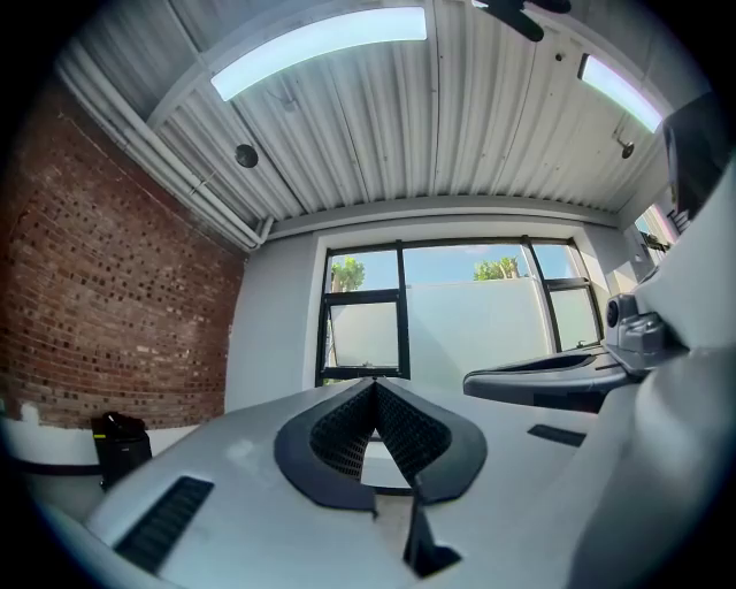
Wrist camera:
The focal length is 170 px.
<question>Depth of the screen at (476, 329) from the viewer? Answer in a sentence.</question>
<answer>The camera is 1.62 m from the screen at (476, 329).</answer>
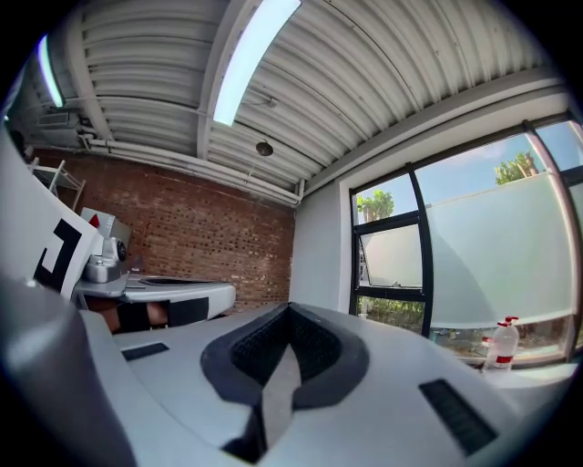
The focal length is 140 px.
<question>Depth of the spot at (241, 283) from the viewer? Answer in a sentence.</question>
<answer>The camera is 2.00 m from the spot at (241, 283).</answer>
